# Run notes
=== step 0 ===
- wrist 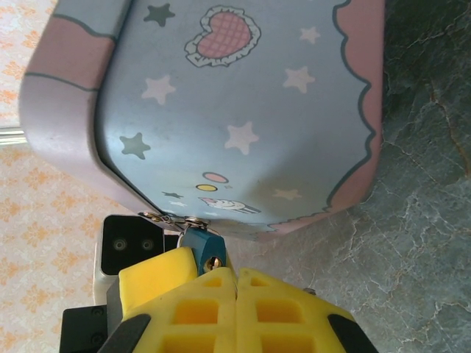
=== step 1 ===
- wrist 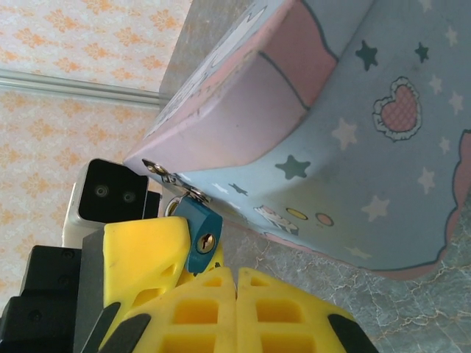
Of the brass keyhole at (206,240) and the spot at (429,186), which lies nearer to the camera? It looks like the spot at (429,186) is nearer.
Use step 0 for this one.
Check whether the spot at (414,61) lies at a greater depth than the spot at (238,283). Yep.
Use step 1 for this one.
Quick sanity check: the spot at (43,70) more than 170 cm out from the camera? Nope.
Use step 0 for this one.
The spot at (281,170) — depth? It's 6.1 cm away.
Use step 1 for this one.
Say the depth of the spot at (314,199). It's 7.0 cm away.
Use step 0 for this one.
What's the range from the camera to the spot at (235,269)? The spot at (235,269) sits about 49.9 cm away.
